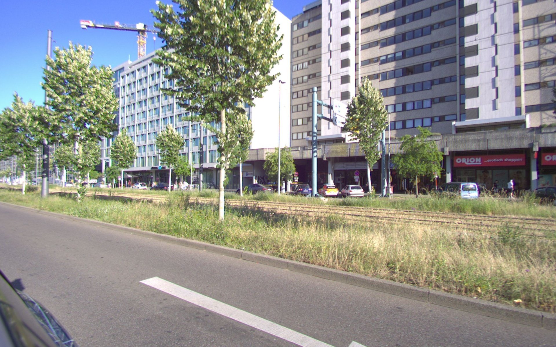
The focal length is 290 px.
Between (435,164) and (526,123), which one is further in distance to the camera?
(526,123)

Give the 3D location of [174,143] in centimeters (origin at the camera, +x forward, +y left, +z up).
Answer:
(2888, 989, 282)

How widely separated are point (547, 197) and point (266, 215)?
1175 cm

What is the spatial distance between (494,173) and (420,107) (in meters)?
14.8

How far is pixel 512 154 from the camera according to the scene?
94.5ft

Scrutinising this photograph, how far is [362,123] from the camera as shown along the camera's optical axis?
642 inches

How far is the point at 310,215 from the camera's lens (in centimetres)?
1105

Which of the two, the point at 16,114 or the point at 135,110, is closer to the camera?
the point at 16,114

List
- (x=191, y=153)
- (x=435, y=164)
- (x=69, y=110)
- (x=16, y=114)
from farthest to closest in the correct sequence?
(x=191, y=153)
(x=435, y=164)
(x=16, y=114)
(x=69, y=110)

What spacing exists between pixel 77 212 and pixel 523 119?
139 ft

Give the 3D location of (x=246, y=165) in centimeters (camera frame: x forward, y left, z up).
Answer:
(5035, 478, 115)

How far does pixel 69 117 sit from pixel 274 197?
473 inches

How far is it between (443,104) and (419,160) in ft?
64.5

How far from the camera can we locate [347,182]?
1776 inches

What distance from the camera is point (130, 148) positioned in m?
35.5

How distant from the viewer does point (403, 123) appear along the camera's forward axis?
46.0 meters

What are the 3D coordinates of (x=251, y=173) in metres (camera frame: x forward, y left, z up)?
(53.04, 4.01, -0.08)

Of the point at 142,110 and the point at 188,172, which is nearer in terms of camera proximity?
the point at 188,172

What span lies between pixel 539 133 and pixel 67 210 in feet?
118

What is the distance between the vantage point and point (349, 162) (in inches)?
1555

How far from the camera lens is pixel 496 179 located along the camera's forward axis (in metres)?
34.0

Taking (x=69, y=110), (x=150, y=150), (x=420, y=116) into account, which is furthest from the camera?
(x=150, y=150)

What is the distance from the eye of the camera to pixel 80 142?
13983 millimetres
